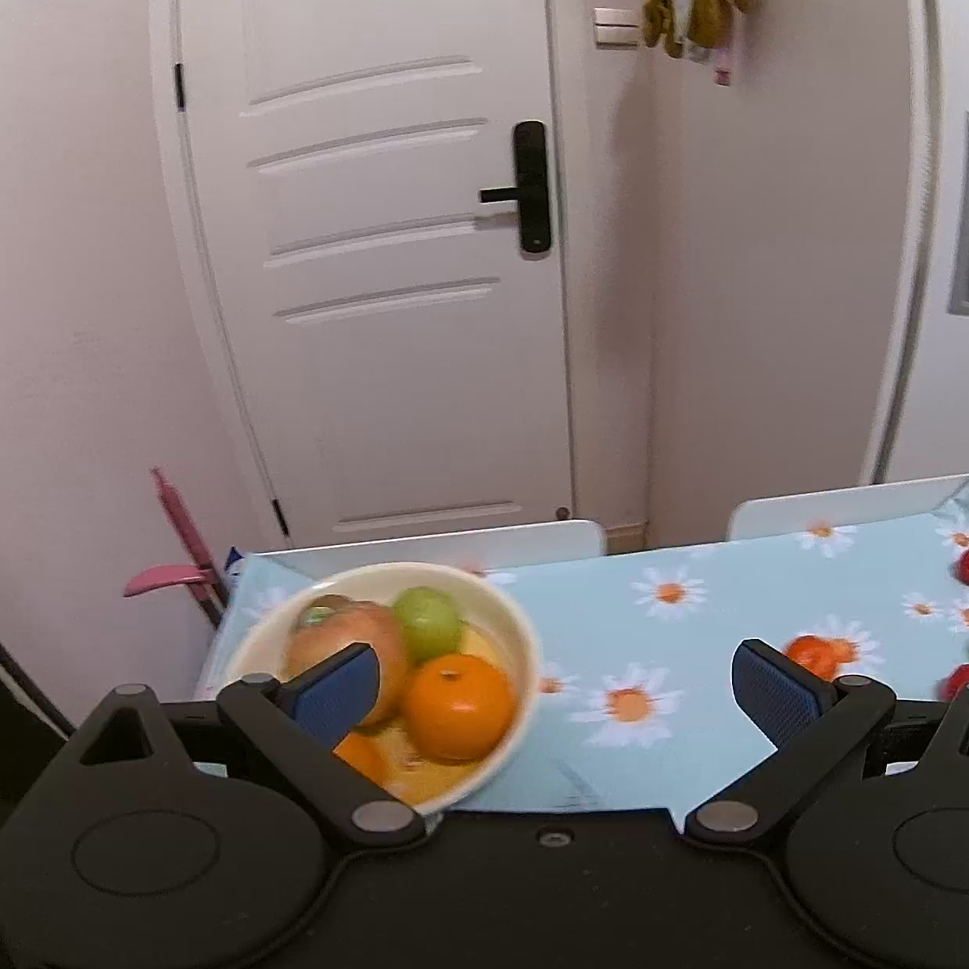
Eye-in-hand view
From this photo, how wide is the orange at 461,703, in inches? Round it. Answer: For the orange at 461,703, the width is 2 in.
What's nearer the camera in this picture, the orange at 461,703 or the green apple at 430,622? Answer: Between the orange at 461,703 and the green apple at 430,622, the lens is nearest to the orange.
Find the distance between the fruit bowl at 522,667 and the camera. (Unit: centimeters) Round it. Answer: Along the camera's viewing axis, the fruit bowl at 522,667 is 34 cm out.
